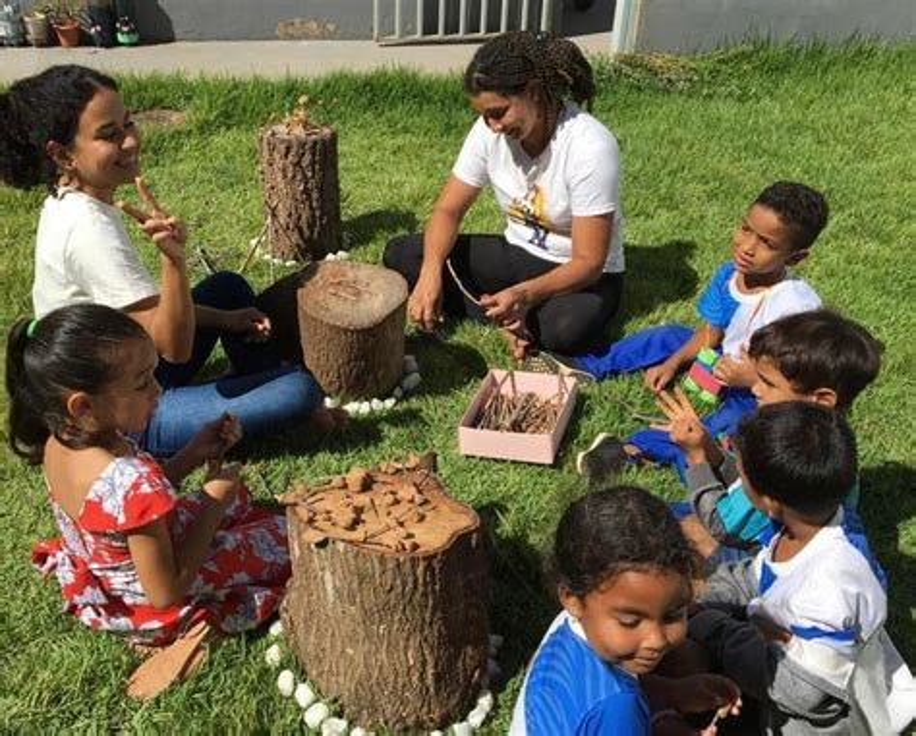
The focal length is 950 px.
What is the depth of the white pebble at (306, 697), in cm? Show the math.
Edges: (305, 682), (305, 709)
Real span ≈ 7.6 cm
Span in the image = 709 − 682 = 27 px
Depth = focal length × real span ÷ span in the image = 950 × 7.6 ÷ 27 = 267.4 cm
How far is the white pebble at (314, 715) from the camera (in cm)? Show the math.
Edges: (325, 704), (306, 725)
Real span ≈ 7.8 cm
Span in the image = √((325 − 306)² + (725 − 704)²) = 28 px
Depth = focal length × real span ÷ span in the image = 950 × 7.8 ÷ 28 = 264.6 cm
